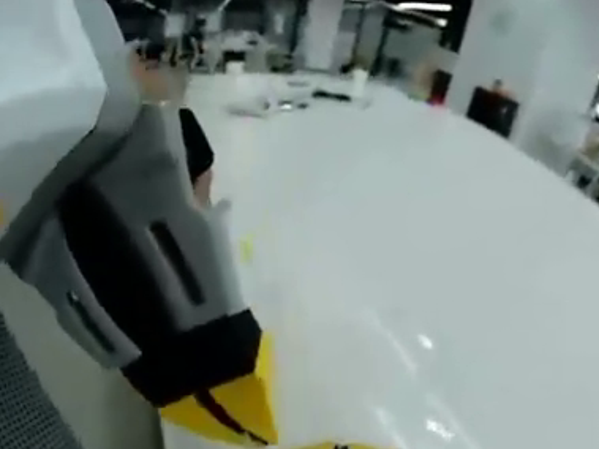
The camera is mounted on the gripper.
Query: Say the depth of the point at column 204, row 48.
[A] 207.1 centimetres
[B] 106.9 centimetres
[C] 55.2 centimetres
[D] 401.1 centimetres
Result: D
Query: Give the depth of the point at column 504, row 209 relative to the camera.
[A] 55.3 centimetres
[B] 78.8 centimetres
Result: A
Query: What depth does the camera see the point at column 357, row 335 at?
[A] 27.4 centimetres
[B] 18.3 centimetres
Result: A
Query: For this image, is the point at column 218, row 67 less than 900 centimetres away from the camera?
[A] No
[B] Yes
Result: B
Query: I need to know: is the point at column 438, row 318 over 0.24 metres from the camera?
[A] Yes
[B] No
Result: A
